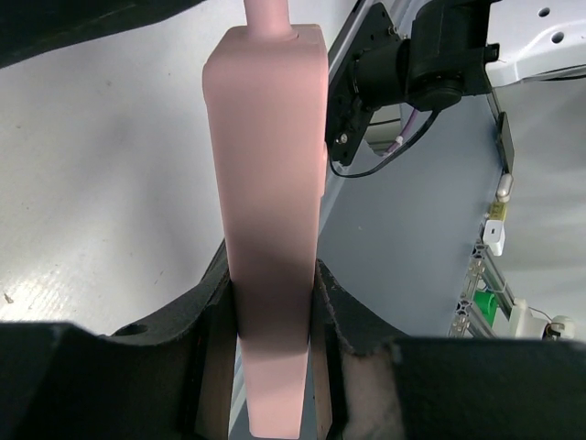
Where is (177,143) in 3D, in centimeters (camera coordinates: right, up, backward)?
(-8.7, 6.0, -27.1)

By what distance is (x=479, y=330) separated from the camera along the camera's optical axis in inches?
28.70

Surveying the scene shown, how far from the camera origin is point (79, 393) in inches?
1.44

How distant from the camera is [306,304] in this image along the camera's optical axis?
0.402 feet

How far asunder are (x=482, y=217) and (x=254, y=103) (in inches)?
30.60

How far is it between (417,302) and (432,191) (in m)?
0.178

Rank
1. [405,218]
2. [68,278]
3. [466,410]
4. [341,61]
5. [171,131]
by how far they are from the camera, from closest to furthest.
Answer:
[466,410] < [68,278] < [171,131] < [341,61] < [405,218]

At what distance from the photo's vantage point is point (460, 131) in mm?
630

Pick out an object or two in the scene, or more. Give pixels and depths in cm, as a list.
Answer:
- strip [270, 137]: 8.5 cm

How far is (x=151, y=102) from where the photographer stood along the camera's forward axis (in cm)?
25.6

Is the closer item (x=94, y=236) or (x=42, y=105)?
(x=42, y=105)

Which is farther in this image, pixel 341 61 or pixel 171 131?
pixel 341 61

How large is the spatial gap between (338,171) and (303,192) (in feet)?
1.036

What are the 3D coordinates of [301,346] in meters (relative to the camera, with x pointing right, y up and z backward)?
(0.004, -0.048, -0.139)

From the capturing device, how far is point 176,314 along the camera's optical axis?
8.5 cm

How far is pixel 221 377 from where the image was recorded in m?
0.094

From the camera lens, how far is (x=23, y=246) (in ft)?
0.689

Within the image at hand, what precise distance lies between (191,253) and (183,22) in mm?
177
